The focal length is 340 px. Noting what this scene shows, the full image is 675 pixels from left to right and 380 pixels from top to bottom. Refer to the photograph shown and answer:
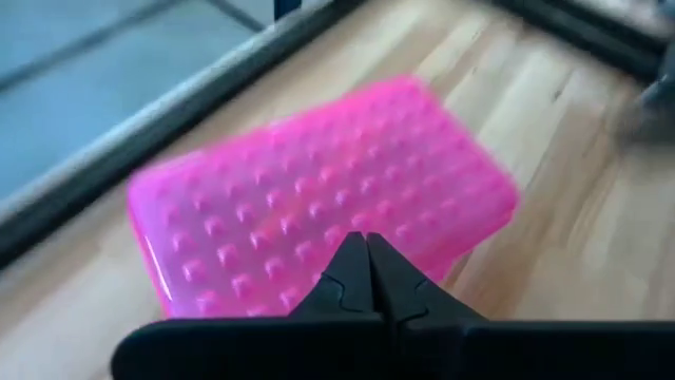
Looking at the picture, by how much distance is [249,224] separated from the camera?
186mm

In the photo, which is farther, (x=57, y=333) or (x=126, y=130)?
(x=126, y=130)

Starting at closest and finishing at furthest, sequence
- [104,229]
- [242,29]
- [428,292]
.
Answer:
[428,292] < [104,229] < [242,29]

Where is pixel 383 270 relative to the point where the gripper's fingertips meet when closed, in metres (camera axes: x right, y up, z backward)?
(0.000, 0.001, 0.030)

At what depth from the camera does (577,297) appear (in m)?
0.26

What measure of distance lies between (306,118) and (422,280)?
175 mm

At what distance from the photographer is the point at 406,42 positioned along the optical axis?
38.6 centimetres

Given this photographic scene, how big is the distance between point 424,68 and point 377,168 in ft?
0.68

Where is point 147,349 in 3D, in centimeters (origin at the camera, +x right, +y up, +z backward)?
(-1.9, -1.6, -3.4)

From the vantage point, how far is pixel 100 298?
0.22 m

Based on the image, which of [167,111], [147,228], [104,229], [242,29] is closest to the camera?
[147,228]

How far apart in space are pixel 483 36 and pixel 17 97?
1.69m

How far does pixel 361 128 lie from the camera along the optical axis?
9.02 inches

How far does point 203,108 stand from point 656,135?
17.90 inches

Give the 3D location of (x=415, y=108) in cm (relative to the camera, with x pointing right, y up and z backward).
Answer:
(5.4, 6.0, -24.4)

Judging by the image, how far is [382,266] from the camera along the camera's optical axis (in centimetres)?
8.2

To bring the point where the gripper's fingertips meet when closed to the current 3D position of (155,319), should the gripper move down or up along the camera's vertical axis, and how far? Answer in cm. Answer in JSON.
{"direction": "down", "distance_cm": 6.1}

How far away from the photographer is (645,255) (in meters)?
0.28

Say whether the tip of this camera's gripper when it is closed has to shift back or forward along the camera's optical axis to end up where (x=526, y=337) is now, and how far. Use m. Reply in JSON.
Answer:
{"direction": "back", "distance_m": 0.075}

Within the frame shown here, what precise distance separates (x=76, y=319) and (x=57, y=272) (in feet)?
0.12

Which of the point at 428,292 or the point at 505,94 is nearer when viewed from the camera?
the point at 428,292

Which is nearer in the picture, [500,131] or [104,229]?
[104,229]

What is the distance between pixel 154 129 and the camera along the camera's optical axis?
0.27 meters

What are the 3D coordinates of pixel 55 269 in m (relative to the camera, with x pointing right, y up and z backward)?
(-0.190, -0.051, -0.225)

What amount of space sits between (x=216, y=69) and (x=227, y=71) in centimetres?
1.1

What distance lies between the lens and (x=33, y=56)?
1419 millimetres

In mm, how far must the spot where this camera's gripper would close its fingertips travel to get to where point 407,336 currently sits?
51
